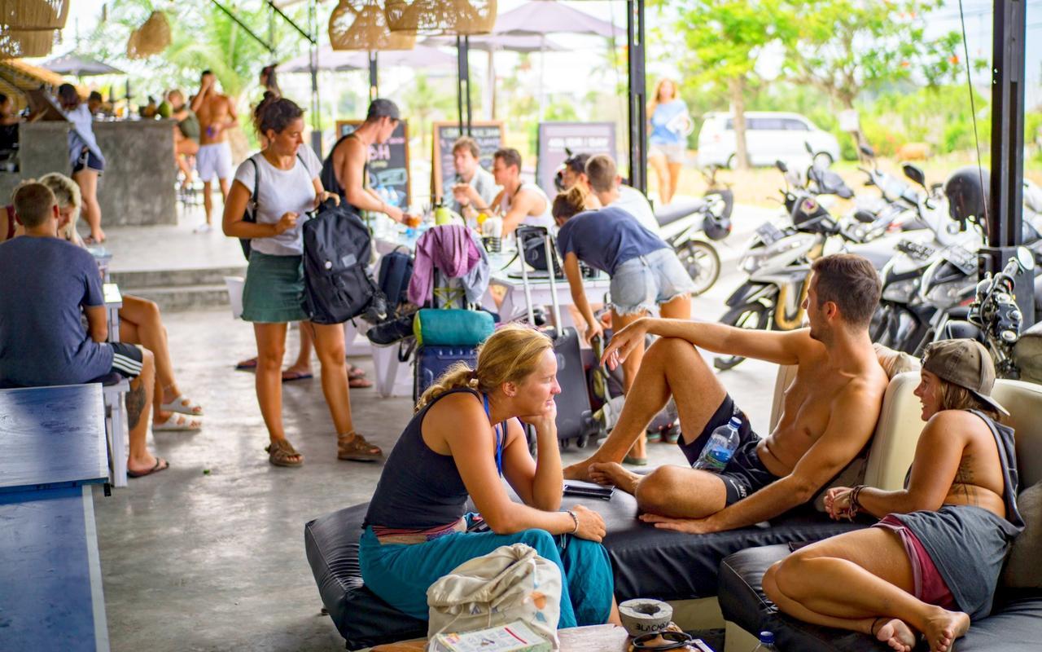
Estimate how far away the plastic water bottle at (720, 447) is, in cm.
432.8
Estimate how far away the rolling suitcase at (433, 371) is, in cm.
614.1
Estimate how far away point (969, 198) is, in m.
7.160
